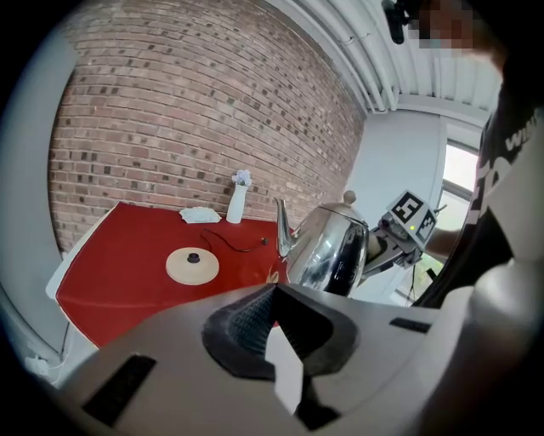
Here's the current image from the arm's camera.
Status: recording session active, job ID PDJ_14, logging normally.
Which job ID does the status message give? PDJ_14
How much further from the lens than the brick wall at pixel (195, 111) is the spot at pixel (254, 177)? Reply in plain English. My estimate is 14.3 inches.
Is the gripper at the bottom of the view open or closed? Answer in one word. Open
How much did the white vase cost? The photo doesn't show what the vase cost, so I can't tell.
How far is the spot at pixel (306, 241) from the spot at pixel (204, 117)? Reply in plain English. approx 32.1 inches
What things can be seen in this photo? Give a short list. Kettle, red tabletop, white vase, round pale disc, brick wall, person
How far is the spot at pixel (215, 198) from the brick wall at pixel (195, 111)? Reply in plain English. Looks like 20.8 inches.
